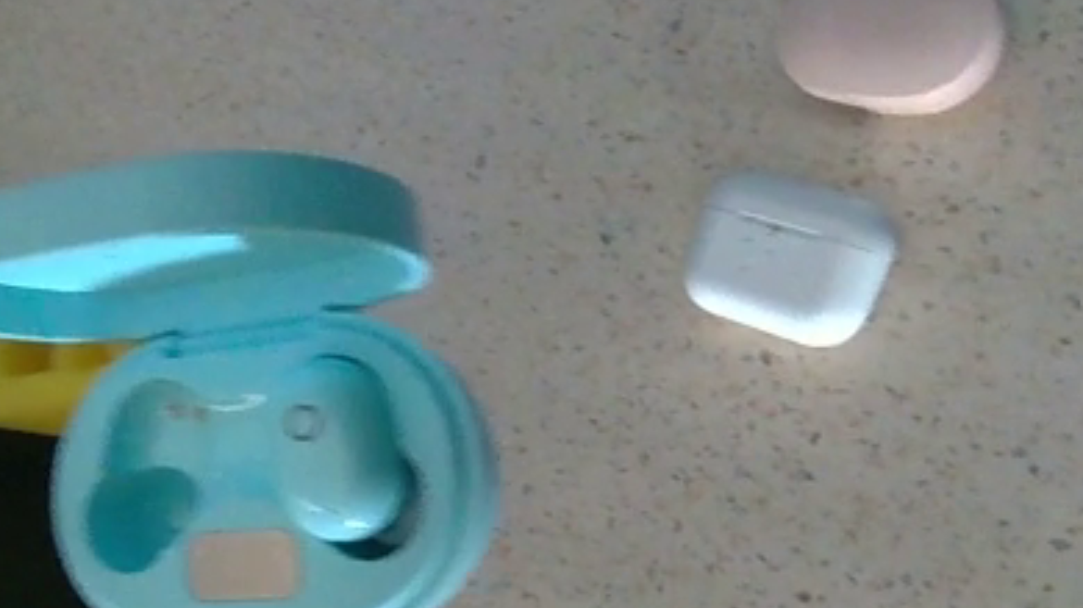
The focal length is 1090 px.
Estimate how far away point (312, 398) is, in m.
0.124
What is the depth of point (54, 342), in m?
0.153
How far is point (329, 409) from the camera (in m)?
0.123
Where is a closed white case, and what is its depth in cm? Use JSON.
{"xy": [790, 256], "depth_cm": 31.4}
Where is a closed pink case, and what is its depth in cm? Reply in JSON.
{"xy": [890, 31], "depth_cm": 29.5}
